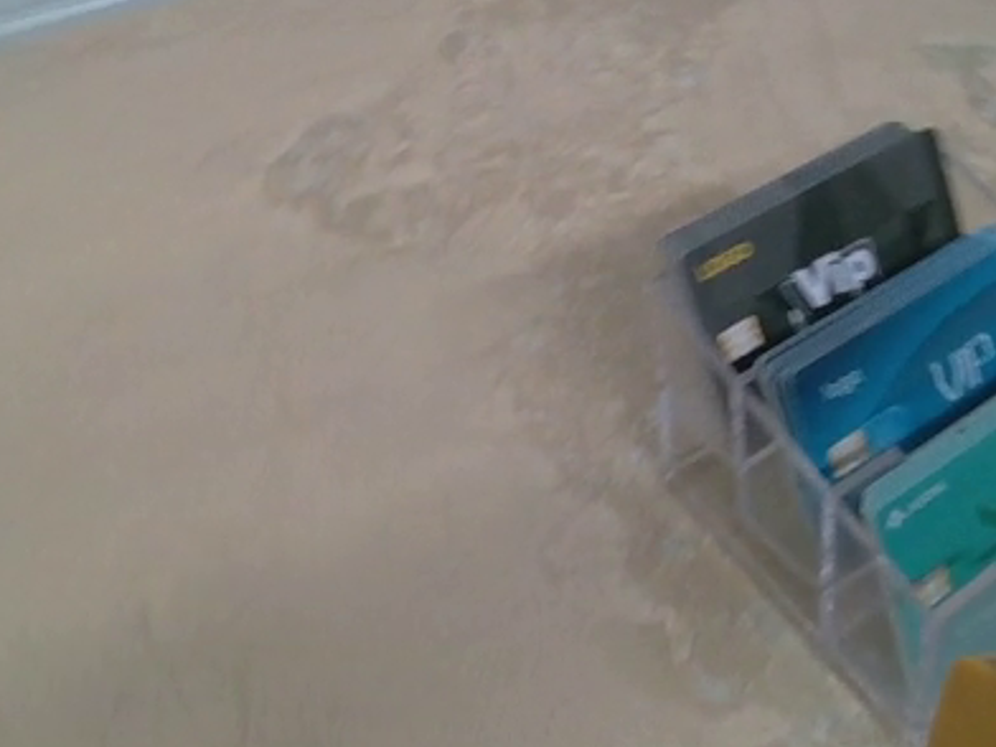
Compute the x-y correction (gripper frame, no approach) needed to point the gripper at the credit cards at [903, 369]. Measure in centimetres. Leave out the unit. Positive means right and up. [11.9, -4.1]
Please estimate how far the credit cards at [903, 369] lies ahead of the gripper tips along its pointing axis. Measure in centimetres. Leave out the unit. 15.1
